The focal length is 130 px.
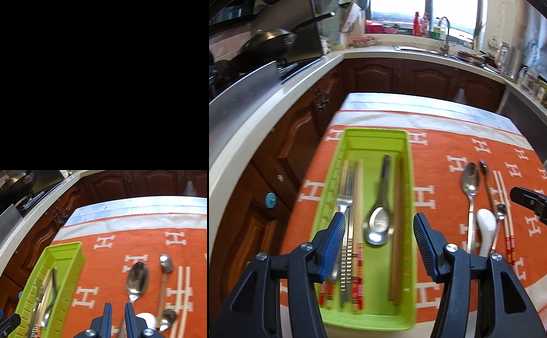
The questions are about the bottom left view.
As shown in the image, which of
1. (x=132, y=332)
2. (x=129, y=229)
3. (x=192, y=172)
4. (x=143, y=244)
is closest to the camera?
(x=132, y=332)

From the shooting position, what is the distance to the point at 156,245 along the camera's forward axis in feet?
0.904

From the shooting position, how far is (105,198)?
95.8cm

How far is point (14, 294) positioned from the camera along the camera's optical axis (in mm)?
383

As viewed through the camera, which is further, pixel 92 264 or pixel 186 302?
pixel 92 264

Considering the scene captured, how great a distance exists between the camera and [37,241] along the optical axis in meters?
0.529

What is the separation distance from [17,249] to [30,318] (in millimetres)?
278

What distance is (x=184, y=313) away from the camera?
0.161 metres

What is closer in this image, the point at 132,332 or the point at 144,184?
the point at 132,332

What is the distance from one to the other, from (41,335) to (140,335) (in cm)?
24.1

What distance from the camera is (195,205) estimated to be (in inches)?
13.64

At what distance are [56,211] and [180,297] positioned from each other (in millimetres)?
657

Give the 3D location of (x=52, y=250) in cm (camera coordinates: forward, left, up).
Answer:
(33.9, 13.8, 1.1)

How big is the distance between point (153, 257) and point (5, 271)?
454mm

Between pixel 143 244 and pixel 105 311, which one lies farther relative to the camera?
pixel 143 244

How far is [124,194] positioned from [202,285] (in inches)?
34.28

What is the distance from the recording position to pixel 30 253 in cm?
48.8

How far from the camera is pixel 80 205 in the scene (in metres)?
0.859

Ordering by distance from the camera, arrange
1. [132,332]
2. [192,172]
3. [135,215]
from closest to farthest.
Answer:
[132,332] < [135,215] < [192,172]

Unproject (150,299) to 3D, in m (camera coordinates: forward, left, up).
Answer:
(0.202, -0.078, -0.075)

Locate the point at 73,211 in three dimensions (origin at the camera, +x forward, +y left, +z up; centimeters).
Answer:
(77.7, 18.8, 26.3)

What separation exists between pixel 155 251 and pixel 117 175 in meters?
0.762

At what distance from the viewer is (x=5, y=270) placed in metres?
0.362
